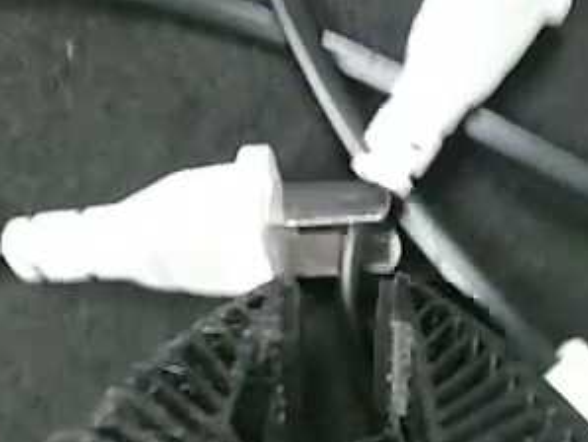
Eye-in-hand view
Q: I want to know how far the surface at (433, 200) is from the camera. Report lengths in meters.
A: 0.137 meters
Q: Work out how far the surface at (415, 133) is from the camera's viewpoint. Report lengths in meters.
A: 0.131 meters
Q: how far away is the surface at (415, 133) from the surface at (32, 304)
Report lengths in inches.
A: 2.4 inches
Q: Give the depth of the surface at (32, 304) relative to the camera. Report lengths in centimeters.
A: 13.7 centimeters
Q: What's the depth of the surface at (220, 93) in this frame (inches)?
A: 5.3 inches
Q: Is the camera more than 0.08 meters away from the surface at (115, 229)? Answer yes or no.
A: yes
